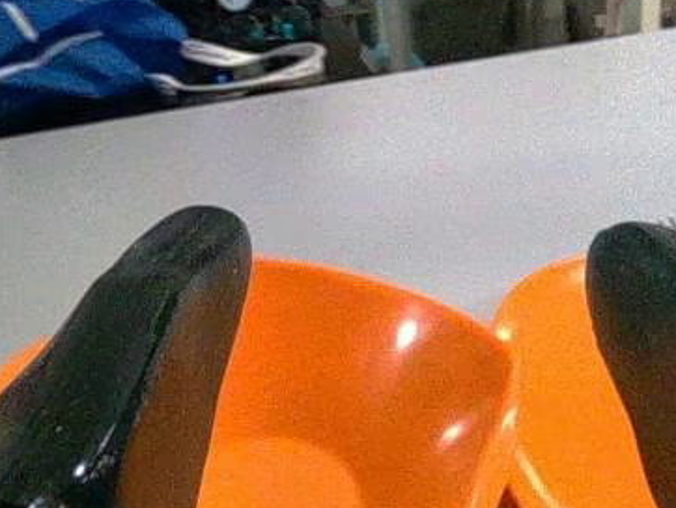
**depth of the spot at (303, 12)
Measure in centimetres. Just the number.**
90.4

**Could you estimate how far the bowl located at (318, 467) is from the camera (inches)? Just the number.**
10.9

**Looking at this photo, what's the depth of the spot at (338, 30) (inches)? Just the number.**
37.2

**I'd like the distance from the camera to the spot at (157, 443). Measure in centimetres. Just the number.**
7.1

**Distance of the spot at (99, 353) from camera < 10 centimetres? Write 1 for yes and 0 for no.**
1

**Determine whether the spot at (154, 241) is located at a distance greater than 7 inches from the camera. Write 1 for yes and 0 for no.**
0

